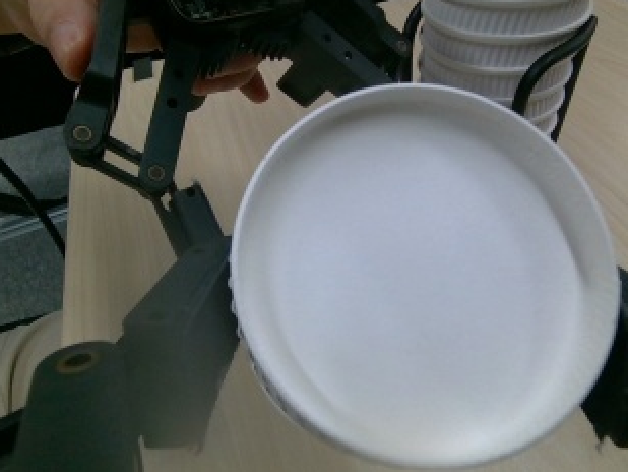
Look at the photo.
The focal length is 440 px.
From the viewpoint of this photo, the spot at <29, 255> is 50.6 in away.
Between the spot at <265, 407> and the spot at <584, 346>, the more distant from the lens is the spot at <265, 407>.
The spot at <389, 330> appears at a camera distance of 3.0 in.
